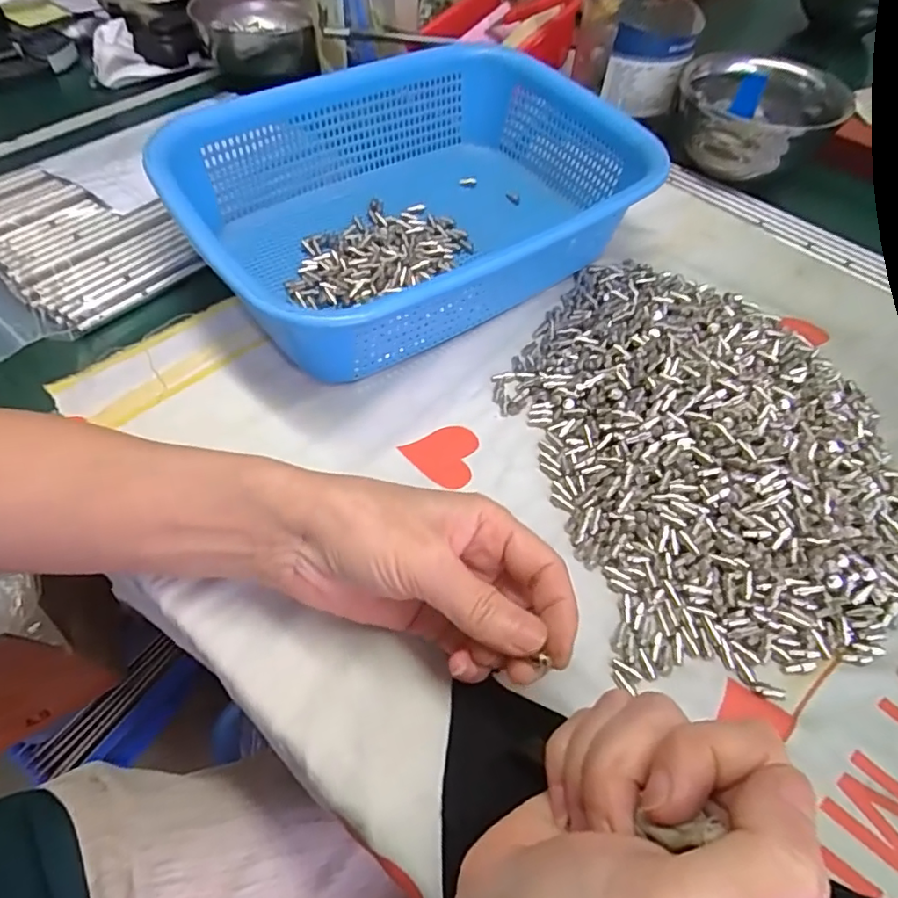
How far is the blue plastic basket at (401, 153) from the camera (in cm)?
36.2
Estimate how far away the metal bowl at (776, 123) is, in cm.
45.5
